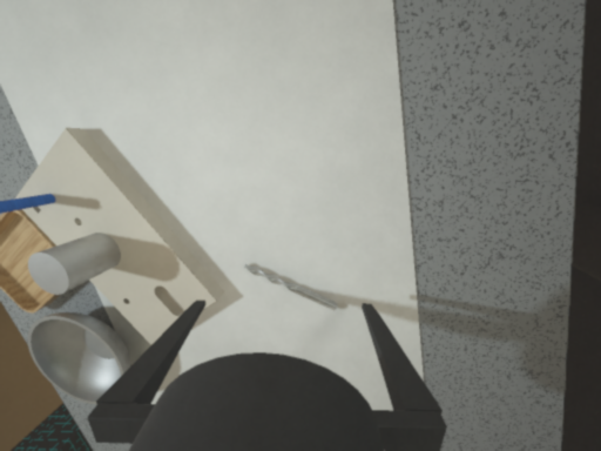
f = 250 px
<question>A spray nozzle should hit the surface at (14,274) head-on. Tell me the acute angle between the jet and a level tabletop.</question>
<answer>Approx. 89°</answer>
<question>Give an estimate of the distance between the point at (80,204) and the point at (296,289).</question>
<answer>Approx. 7.0 inches</answer>
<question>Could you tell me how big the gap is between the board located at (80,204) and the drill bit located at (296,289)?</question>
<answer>Approx. 1.2 inches</answer>
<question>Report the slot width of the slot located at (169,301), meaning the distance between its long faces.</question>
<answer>Approx. 0.5 inches</answer>
